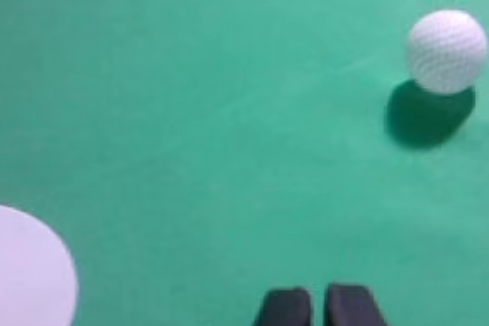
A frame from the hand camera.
What gripper opening do I need for the white dimpled ball, in inches?
It's about 1.4 in across.
